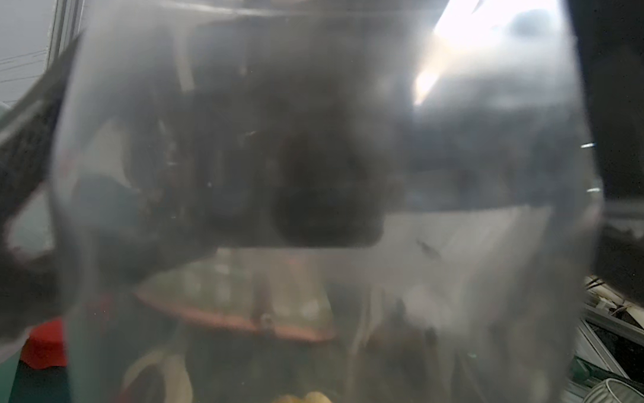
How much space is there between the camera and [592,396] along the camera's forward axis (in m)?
0.662

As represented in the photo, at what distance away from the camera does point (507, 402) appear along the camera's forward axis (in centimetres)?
6.0

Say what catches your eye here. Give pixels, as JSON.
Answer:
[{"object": "jar", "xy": [323, 135]}]

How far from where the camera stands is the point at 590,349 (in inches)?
36.97

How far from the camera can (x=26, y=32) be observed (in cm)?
68.9

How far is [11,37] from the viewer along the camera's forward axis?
66.8 centimetres

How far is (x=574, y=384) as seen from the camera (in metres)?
0.775

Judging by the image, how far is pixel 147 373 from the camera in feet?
0.168
